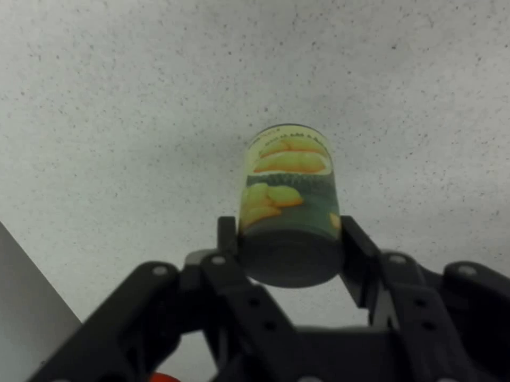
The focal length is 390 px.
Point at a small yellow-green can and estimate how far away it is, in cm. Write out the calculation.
Location: (290, 255)
Edges: (239, 210), (337, 201)
Apparent size = sqrt((337 - 239)**2 + (210 - 201)**2) = 98 px
True size ~ 4.1 cm
Distance from the camera = focal length * true size / apparent size = 390 * 4.1 / 98 = 16.3 cm
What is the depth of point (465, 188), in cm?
29.8
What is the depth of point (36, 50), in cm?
27.3
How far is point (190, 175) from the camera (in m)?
0.324
